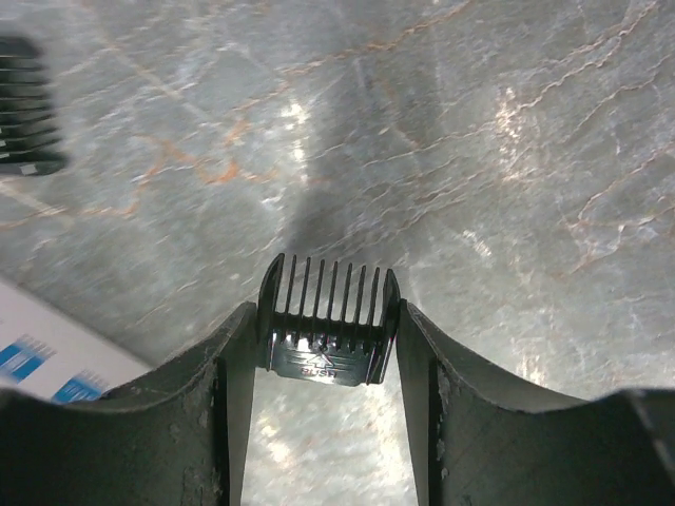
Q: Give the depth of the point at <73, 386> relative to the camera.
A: It's 0.180 m away.
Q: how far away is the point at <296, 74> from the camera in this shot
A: I'd say 0.137 m.
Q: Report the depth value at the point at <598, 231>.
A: Roughly 0.146 m.
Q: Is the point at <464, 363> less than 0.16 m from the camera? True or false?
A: true
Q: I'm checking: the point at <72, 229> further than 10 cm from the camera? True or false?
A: true
